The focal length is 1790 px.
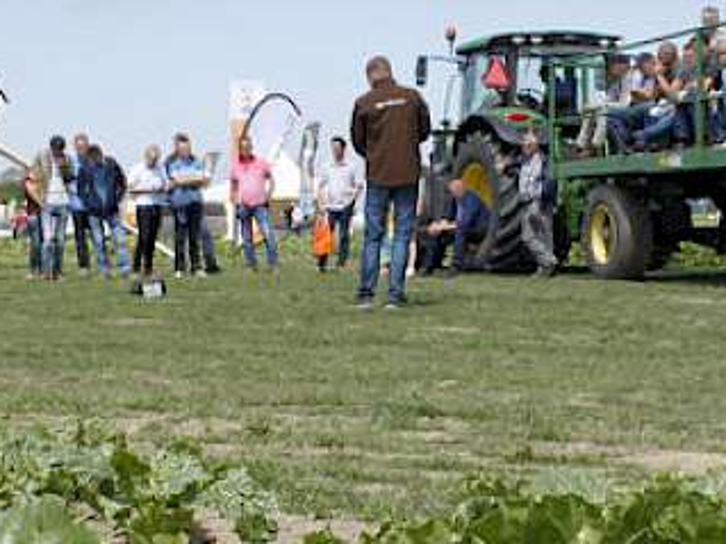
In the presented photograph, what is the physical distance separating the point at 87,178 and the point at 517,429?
18.4 meters

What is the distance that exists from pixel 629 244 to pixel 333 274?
17.6ft

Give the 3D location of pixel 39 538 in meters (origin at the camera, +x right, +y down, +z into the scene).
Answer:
(-0.52, 0.43, 2.86)

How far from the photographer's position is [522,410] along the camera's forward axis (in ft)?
24.5

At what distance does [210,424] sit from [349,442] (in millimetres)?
883

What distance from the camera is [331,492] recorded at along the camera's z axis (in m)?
5.35

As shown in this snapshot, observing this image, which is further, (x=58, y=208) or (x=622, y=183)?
(x=58, y=208)

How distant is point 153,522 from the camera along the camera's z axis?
4.23 metres

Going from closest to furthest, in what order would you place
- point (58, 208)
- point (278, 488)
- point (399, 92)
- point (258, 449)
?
point (278, 488) → point (258, 449) → point (399, 92) → point (58, 208)

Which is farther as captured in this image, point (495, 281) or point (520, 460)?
point (495, 281)

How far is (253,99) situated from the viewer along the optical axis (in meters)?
36.3

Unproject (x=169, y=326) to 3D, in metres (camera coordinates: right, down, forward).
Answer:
(-1.41, 0.40, 13.05)

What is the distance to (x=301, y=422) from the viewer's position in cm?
723

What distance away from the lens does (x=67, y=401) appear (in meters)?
8.08

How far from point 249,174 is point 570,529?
74.6ft

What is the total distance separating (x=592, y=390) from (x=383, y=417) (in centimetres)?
142

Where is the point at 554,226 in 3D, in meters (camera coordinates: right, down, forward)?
(2.20, -0.52, 20.66)

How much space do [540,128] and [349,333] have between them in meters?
9.24

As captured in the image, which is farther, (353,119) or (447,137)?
(447,137)

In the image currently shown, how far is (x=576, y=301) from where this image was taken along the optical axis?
14911mm

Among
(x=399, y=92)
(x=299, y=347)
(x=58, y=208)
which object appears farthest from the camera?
(x=58, y=208)

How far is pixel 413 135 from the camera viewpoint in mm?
13817

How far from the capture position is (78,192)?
24719 millimetres
